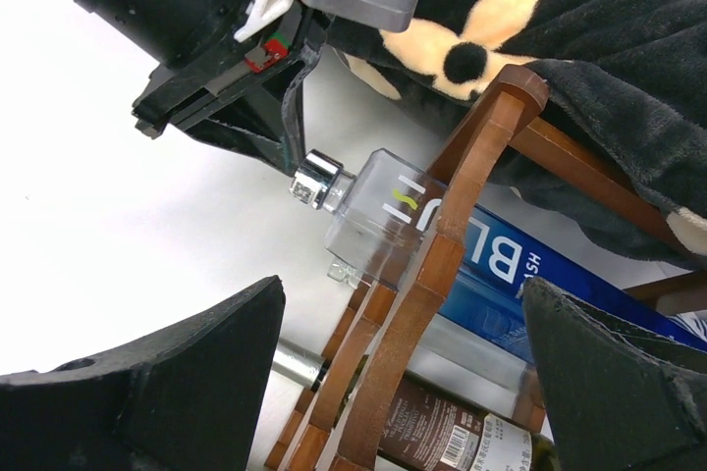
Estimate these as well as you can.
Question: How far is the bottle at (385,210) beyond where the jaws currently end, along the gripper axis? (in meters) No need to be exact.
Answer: 0.09

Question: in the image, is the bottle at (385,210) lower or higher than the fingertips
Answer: higher

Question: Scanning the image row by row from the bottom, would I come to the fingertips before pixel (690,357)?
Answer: no

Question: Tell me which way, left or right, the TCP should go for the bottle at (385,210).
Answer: left

